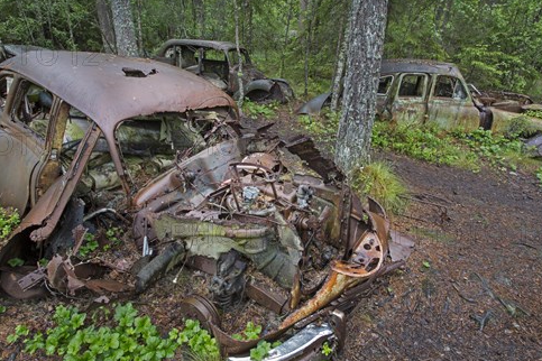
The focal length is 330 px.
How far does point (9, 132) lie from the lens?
350 cm

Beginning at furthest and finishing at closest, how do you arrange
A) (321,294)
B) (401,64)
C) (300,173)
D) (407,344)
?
(401,64) > (300,173) > (407,344) > (321,294)

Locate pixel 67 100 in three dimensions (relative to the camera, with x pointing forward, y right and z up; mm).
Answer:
(2880, -1757, 697)

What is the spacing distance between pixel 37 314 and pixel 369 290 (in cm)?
272

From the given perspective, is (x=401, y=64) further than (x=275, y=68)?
No

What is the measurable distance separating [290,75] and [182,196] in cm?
836

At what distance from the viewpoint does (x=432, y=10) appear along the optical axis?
26.4 ft

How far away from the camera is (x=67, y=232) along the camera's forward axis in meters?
2.79

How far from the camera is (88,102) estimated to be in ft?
9.17

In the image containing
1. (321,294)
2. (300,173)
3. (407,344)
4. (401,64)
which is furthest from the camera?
(401,64)

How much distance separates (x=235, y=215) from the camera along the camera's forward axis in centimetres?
254

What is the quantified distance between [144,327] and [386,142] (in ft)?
17.7

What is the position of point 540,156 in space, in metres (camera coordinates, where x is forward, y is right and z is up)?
(6.23, 5.26, 0.47)

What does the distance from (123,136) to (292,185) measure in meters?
1.83

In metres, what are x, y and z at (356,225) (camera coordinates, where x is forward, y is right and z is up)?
(2.72, 0.71, -0.38)

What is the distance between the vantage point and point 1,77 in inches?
147

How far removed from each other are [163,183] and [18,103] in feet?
7.09

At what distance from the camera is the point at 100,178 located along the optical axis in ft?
10.3

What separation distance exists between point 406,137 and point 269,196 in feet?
15.5

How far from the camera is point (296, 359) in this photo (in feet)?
6.89

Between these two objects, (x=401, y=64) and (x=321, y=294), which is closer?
(x=321, y=294)

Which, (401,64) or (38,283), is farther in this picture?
(401,64)

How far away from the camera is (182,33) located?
447 inches
